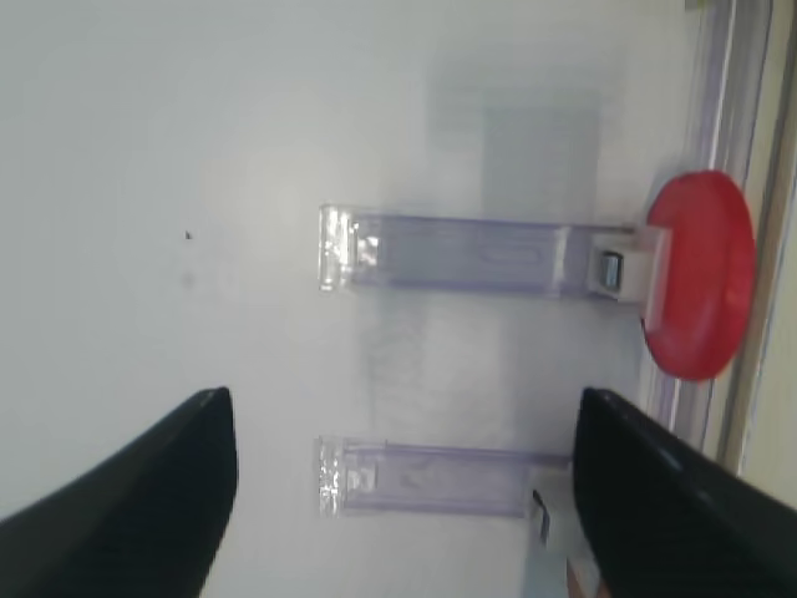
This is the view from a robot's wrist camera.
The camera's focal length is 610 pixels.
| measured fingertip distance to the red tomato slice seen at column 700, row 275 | 154 mm |
